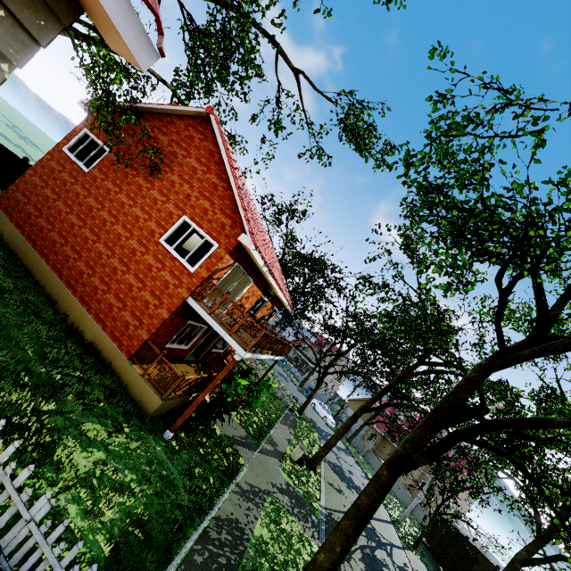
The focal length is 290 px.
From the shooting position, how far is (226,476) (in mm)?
10258

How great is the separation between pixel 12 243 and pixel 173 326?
7.82 meters

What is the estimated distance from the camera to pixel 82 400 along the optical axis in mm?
7660

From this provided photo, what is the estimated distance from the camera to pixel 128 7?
2121mm

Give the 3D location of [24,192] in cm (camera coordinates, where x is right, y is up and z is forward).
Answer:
(-1140, 407, 1248)

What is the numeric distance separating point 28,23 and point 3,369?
7718 millimetres

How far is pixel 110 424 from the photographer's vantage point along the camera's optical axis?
7.98 meters

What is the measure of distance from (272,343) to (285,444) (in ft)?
29.7

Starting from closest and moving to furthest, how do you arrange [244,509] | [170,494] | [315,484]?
[170,494], [244,509], [315,484]

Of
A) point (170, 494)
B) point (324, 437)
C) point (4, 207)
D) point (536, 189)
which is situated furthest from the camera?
point (324, 437)

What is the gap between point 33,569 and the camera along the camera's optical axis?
4.34 m

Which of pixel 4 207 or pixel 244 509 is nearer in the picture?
pixel 244 509

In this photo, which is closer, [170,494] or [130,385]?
[170,494]

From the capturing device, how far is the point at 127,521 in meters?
6.08

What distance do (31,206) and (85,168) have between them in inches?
109

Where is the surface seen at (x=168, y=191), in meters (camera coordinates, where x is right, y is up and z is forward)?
(-4.74, 3.80, 11.54)

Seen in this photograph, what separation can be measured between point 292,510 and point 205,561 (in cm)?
618

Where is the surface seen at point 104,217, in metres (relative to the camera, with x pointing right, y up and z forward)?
(-7.35, 2.78, 11.61)

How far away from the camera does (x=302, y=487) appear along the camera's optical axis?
14.7m

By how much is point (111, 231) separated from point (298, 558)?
44.9 ft

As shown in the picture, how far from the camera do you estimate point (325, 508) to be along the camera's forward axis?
48.8ft

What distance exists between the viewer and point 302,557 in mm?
9938

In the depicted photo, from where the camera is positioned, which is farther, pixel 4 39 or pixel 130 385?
pixel 130 385
